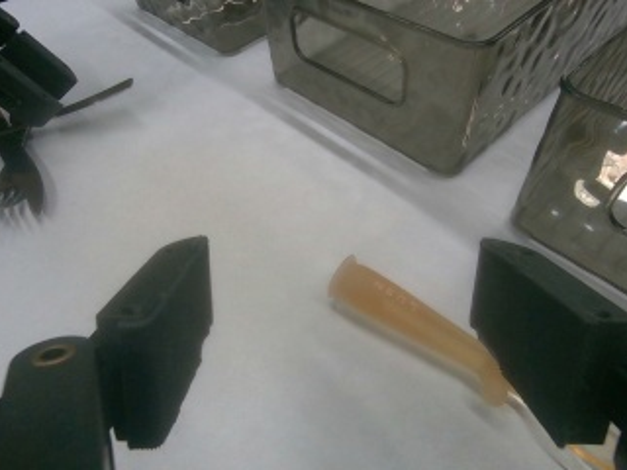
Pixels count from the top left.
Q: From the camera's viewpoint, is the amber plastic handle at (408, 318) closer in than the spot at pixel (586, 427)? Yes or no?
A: no
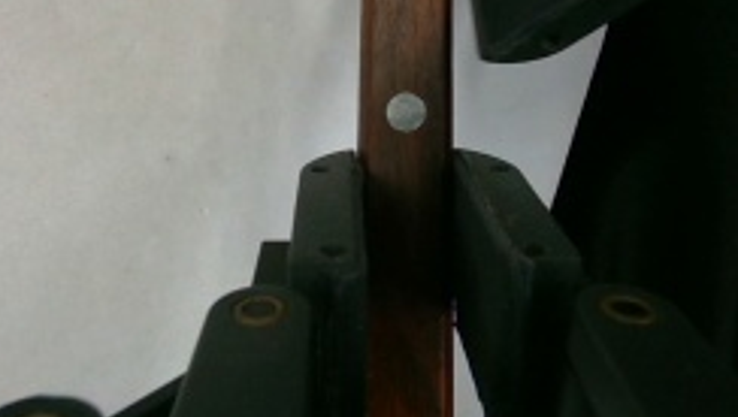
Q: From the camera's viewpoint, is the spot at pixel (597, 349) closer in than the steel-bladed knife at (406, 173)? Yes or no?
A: yes
